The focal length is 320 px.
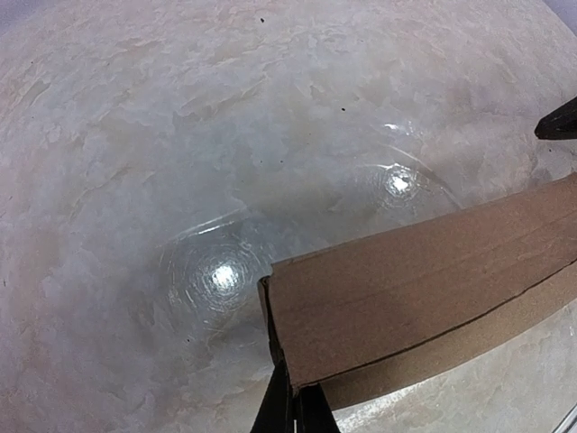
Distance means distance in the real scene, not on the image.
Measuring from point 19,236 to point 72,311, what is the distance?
8.4 centimetres

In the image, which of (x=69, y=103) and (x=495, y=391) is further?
(x=69, y=103)

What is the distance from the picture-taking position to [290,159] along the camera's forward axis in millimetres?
219

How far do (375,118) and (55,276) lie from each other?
0.885 ft

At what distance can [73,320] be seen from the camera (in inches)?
7.01

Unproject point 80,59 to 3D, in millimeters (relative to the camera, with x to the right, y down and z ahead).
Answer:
(-211, -160, 246)

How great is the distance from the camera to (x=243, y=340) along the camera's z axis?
0.599 feet

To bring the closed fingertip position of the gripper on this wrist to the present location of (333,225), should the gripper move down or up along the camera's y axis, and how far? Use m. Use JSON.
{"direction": "up", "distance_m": 0.046}

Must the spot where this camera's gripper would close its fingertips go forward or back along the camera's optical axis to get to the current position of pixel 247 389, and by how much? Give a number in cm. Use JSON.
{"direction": "forward", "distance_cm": 7.9}

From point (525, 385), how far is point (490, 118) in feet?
0.76

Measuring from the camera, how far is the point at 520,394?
173mm

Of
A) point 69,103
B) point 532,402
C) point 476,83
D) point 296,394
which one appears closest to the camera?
point 296,394

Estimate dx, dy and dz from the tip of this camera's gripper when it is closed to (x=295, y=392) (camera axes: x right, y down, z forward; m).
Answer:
(0.000, -0.004, -0.018)

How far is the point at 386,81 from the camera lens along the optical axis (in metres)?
0.25

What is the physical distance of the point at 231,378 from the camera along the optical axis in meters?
0.17

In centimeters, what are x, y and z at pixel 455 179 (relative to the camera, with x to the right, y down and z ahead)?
(12.8, -2.9, 22.2)

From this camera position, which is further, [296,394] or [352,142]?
[352,142]

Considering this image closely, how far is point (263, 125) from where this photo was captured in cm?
22.7

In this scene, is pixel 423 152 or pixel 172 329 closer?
pixel 172 329

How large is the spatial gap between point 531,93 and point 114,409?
1.557 feet

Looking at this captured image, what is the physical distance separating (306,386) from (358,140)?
18.7 centimetres

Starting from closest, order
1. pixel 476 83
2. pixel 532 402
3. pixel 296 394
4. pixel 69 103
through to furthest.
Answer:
pixel 296 394 < pixel 532 402 < pixel 69 103 < pixel 476 83

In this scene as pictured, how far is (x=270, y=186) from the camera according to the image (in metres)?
0.21

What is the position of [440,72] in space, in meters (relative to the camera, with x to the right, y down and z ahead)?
(0.142, -0.136, 0.255)

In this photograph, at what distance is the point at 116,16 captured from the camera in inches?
10.45

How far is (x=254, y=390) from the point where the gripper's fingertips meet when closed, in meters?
0.10

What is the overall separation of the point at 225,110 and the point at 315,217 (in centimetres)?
10.7
